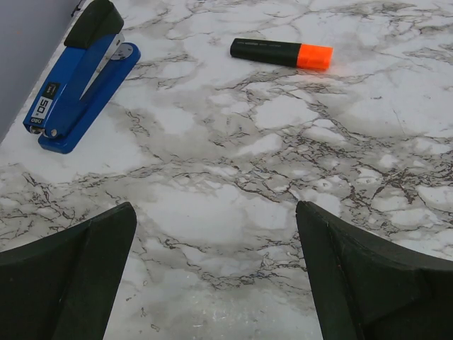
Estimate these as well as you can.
- Relative to the blue stapler, does the gripper go away from or toward it when sliding slightly left in the camera's view?
= toward
- Judged from the camera's view, is the sentence 'the blue stapler is not on the gripper's left' false or true?
= false
